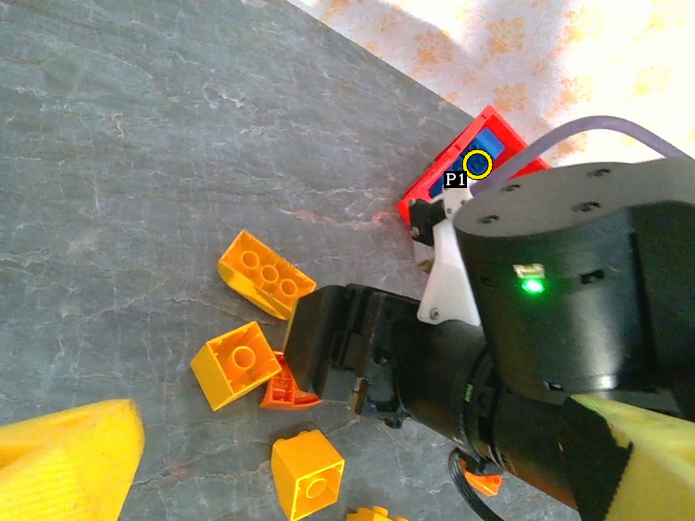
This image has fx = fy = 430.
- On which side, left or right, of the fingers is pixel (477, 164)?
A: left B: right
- B
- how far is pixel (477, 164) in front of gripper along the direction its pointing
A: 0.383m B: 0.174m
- A
